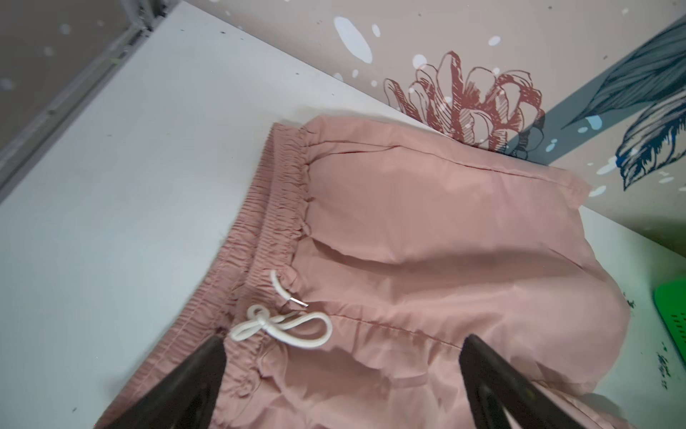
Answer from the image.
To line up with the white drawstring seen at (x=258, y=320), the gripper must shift left.
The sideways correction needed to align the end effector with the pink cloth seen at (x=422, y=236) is 10.9 centimeters right.
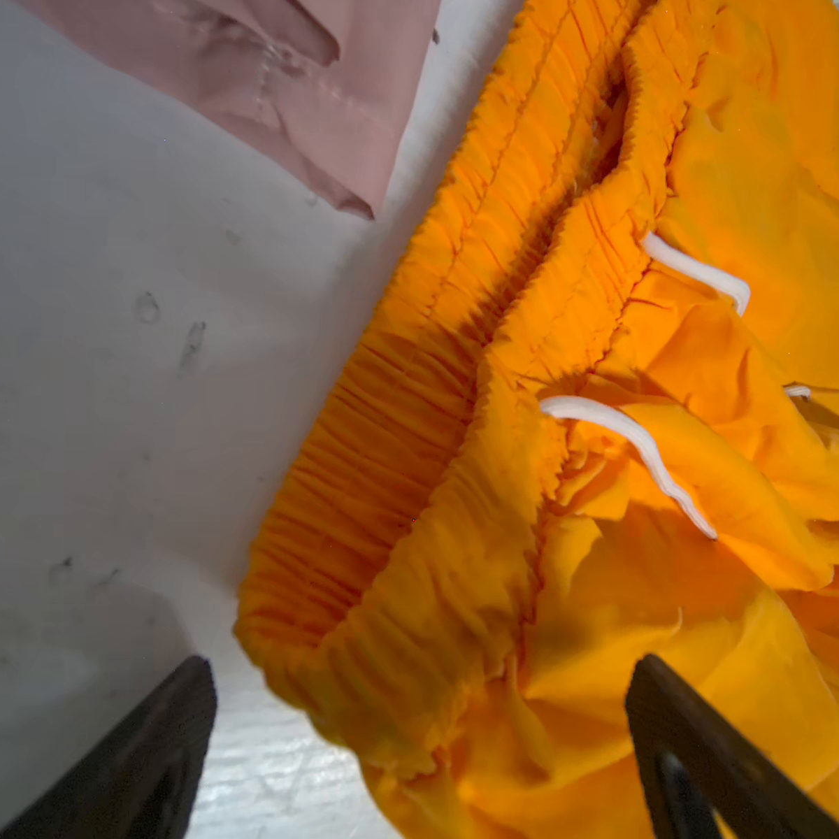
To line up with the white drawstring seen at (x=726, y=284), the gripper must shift right.
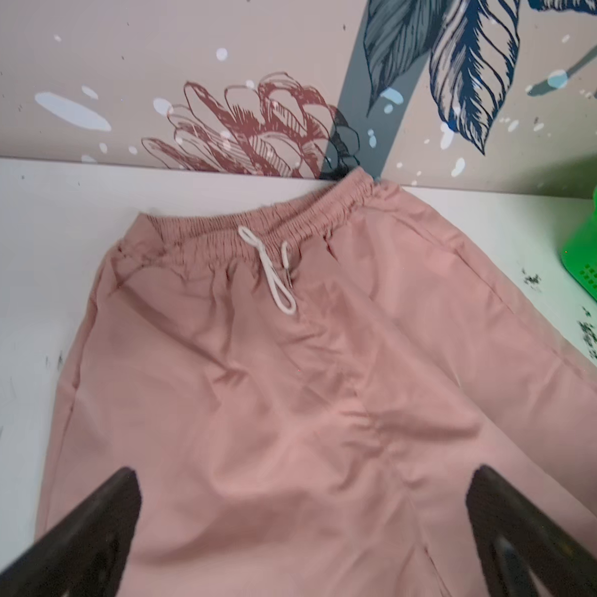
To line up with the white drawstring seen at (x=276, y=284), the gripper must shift left.
